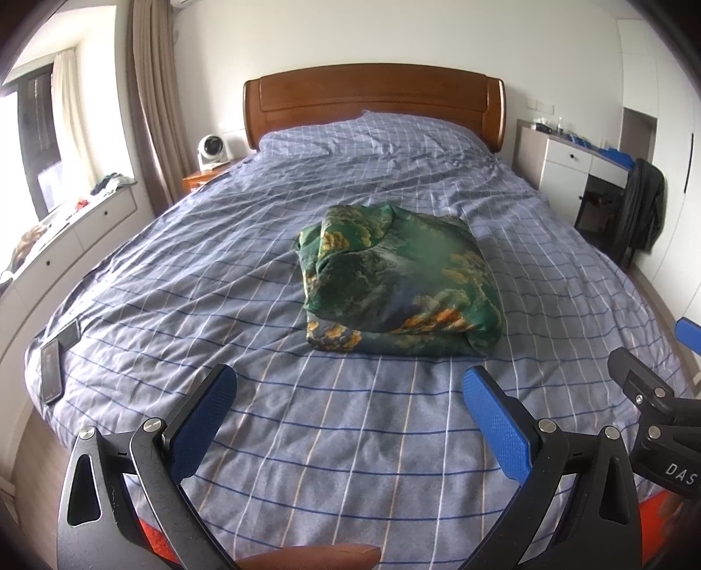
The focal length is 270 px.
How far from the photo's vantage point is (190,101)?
1572mm

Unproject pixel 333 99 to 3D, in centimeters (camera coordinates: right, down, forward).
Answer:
(-9.4, -127.0, 146.6)

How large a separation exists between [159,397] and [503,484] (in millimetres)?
446

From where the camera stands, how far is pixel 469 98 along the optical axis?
1.316m

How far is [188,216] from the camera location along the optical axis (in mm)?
755

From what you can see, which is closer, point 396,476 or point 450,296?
point 396,476

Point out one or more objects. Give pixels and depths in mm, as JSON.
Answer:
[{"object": "green printed garment", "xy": [398, 285], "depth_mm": 309}, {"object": "bed", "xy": [218, 264], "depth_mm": 529}, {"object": "wooden headboard", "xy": [371, 101], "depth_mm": 1448}]

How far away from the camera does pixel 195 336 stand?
1.262 ft

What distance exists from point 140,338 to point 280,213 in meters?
0.505

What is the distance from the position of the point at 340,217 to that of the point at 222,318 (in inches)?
10.00

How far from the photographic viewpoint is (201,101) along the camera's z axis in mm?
1585

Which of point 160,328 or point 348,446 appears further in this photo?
point 160,328

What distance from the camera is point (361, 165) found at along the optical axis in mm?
1122

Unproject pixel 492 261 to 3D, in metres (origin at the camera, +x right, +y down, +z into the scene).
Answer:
(0.304, -0.064, 0.508)

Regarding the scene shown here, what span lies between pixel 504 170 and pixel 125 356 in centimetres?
163.9

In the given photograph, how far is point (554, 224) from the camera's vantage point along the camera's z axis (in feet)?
2.141

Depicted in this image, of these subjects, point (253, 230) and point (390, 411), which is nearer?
point (390, 411)

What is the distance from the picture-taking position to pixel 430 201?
0.783 metres
